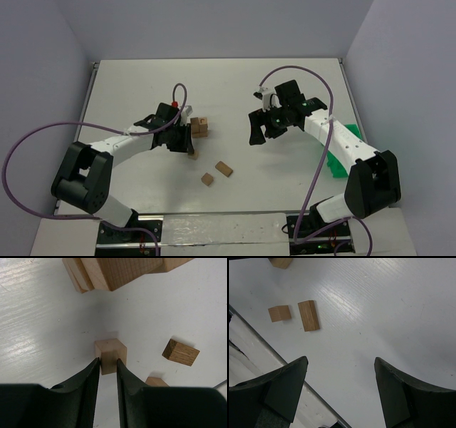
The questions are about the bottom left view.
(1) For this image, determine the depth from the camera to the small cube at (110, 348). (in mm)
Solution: 145 millimetres
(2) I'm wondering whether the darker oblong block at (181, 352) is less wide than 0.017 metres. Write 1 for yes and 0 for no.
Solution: 0
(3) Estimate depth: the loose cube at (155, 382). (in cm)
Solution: 21.5 centimetres
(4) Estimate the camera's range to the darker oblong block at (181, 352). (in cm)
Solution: 20.8 centimetres
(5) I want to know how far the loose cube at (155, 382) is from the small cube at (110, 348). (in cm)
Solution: 11.3 centimetres
